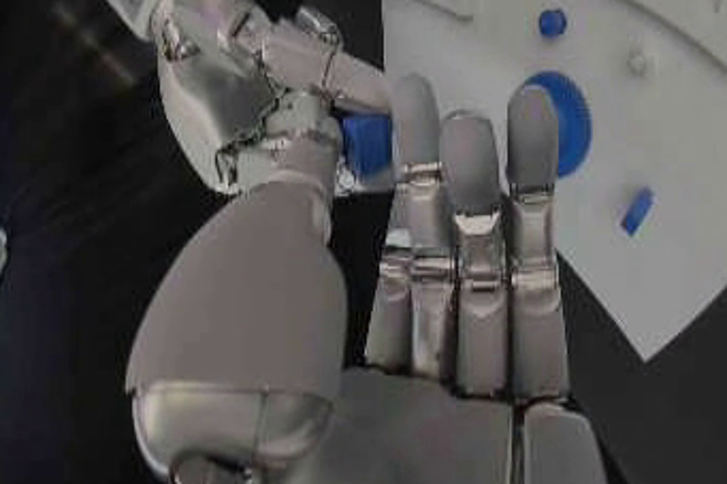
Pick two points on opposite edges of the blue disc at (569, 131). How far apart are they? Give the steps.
Physical size ~ 5.5 cm
Edge pixels: (548, 71), (581, 165)
Size in pixels = sqrt((581 - 548)**2 + (165 - 71)**2) = 100 px
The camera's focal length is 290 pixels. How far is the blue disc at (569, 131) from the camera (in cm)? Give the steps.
Depth = focal length * physical size / size in pixels = 290 * 5.5 / 100 = 15.9 cm
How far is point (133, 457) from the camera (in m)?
0.405
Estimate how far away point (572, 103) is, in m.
0.146
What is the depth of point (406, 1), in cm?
27.4
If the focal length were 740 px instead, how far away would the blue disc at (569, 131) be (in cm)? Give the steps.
Depth = focal length * physical size / size in pixels = 740 * 5.5 / 100 = 40.7 cm
